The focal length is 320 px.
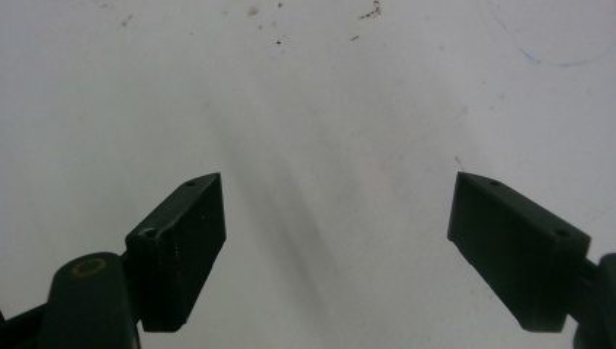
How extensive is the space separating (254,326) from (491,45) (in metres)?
0.195

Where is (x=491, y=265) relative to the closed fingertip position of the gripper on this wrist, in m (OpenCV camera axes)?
(0.041, 0.018, -0.028)

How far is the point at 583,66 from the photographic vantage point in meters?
0.172

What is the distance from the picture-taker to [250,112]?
167 millimetres

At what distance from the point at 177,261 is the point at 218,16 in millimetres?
146

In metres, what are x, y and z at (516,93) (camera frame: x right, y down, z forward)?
(0.114, -0.044, 0.170)

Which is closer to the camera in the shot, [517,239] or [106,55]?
[517,239]

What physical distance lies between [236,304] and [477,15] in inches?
7.95

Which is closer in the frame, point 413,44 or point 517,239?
point 517,239

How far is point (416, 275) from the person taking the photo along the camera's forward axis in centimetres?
16.1

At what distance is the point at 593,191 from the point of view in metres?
0.167

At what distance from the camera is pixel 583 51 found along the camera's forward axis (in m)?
0.173

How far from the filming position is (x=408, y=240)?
0.163 meters

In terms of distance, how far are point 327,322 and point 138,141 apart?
13.4cm

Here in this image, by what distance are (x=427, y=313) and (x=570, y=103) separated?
0.448 feet

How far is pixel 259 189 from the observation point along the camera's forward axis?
0.163m

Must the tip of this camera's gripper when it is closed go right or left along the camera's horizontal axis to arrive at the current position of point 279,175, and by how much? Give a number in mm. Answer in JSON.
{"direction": "left", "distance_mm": 23}

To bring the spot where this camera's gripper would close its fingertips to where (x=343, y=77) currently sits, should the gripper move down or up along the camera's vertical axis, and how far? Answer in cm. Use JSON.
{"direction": "up", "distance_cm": 5.8}

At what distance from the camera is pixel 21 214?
16.0 cm

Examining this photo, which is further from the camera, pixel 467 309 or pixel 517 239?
pixel 467 309

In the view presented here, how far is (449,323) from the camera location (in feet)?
0.523

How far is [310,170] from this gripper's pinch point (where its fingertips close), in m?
0.053

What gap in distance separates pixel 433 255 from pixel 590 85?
12.8 cm

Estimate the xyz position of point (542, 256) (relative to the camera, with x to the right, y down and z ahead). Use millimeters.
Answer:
(51, 18, 68)

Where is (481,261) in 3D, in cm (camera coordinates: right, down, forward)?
(4.9, 2.4, 8.8)
